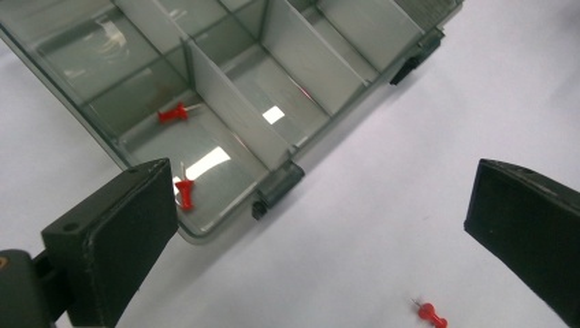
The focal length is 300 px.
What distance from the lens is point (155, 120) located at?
149 mm

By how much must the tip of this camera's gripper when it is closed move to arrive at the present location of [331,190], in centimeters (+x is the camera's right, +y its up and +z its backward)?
(1.3, -0.7, -5.1)

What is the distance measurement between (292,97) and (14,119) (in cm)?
13.4

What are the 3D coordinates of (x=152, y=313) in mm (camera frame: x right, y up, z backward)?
(-61, -66, -130)

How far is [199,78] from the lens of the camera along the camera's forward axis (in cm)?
14.1

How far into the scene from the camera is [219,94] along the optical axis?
0.447ft

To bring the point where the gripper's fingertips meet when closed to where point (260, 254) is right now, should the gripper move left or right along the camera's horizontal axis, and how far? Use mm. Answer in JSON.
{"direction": "left", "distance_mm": 24}

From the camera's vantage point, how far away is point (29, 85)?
14.1 centimetres

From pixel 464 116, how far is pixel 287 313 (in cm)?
16.8

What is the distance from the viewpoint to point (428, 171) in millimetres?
182

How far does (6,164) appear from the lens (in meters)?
0.131

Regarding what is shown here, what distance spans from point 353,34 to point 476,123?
0.342 feet

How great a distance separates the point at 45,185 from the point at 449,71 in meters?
0.245

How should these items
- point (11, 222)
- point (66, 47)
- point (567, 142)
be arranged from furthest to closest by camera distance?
1. point (567, 142)
2. point (66, 47)
3. point (11, 222)

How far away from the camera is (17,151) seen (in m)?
0.133

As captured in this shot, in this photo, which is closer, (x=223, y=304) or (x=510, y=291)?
(x=223, y=304)

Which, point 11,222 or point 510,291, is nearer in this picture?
point 11,222

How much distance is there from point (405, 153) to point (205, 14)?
144 mm

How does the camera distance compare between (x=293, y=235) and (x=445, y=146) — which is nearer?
(x=293, y=235)

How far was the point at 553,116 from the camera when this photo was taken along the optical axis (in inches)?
8.66

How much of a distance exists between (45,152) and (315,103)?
13.6 cm

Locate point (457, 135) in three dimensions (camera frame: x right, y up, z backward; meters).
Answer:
(0.110, 0.019, -0.195)

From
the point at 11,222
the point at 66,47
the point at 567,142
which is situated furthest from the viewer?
the point at 567,142

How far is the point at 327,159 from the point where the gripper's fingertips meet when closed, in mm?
57

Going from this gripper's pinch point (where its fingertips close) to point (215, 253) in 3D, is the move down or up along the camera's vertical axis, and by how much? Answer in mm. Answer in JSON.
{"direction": "down", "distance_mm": 36}

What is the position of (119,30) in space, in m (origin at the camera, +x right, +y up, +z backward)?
(-0.090, 0.071, -0.156)

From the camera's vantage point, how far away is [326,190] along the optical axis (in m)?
0.164
